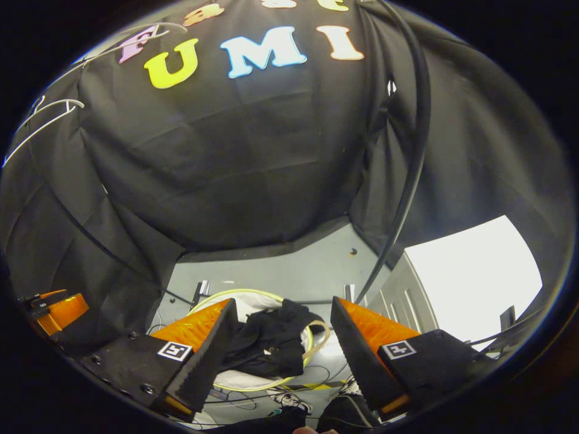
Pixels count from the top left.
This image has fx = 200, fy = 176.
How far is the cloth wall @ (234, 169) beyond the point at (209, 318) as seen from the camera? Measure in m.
0.701 m.
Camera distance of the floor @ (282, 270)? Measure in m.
0.973 m.
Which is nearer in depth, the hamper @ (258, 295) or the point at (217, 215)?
The hamper @ (258, 295).
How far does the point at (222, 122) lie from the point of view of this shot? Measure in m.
0.679 m.
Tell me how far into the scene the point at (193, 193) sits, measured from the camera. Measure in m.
0.830 m.
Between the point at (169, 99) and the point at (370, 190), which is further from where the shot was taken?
The point at (370, 190).
